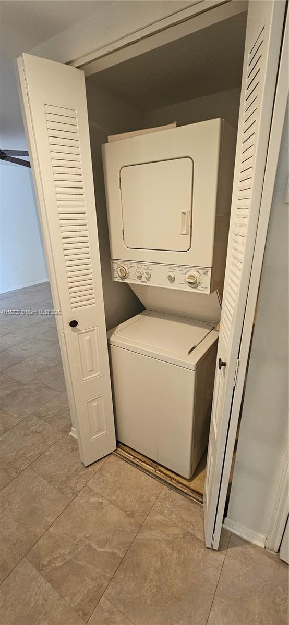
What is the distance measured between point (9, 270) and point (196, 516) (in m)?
5.78

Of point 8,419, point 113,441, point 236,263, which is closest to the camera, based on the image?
point 236,263

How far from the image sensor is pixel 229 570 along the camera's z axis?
1.22 meters

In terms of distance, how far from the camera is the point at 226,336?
104 centimetres

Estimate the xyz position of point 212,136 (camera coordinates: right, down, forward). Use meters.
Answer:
(0.28, -0.74, 1.13)

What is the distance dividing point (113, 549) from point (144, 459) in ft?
1.75

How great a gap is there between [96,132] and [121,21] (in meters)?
0.55

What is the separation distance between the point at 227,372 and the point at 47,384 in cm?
217

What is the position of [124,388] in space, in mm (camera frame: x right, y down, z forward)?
(-126, 476, 1675)

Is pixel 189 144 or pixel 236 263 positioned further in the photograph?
pixel 189 144

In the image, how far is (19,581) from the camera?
1199mm

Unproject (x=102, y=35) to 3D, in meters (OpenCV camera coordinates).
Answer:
(-0.17, -1.13, 1.08)

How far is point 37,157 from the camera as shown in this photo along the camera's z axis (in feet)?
3.90

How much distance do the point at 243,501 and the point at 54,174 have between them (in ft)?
5.82

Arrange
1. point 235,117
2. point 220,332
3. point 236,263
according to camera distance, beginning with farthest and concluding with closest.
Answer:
point 235,117, point 220,332, point 236,263

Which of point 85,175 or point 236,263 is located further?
point 85,175

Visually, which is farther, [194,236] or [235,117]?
[235,117]

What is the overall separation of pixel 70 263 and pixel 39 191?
1.17 feet

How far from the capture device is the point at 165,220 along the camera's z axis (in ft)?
4.39

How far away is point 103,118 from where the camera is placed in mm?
1582

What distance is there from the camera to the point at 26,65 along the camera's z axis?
1.08 metres

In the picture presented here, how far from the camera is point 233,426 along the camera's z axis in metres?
1.00

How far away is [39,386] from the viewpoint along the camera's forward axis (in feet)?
8.61
